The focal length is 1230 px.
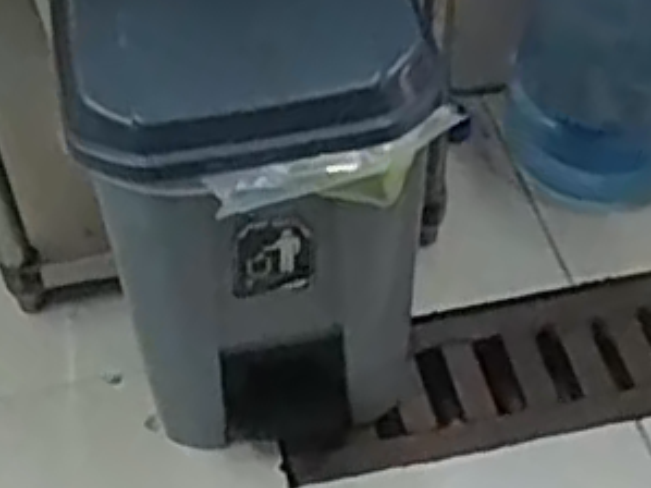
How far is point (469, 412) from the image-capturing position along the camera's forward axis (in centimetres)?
142.7

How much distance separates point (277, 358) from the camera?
4.155 ft

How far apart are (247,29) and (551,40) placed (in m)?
0.535

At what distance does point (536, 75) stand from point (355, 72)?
53.4 centimetres

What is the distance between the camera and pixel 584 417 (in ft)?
4.483

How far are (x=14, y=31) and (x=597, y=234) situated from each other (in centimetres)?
81.6

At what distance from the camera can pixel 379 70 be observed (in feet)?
3.489

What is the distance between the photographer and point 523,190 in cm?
159.0

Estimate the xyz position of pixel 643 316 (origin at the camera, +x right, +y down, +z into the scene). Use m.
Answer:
(0.376, 0.087, 1.483)

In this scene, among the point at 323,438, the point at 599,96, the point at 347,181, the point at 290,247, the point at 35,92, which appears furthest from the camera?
the point at 35,92

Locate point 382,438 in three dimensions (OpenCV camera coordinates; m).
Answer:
(0.064, 0.220, 1.389)

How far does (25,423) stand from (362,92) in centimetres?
61.4

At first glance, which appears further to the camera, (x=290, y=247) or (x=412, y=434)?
(x=412, y=434)

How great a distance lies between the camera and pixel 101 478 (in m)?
1.337

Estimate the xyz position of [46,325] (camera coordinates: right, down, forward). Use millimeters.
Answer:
(-344, 100, 1503)

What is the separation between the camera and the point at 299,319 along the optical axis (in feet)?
4.094

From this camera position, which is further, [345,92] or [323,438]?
[323,438]

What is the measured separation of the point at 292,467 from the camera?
1355 millimetres

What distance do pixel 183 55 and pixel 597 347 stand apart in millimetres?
655

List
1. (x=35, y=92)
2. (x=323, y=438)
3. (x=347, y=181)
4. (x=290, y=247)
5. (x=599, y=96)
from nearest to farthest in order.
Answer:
(x=347, y=181) → (x=290, y=247) → (x=323, y=438) → (x=599, y=96) → (x=35, y=92)

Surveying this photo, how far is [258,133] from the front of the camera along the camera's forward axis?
1039 millimetres

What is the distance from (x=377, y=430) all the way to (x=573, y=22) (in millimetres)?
520

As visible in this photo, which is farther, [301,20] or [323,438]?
[323,438]
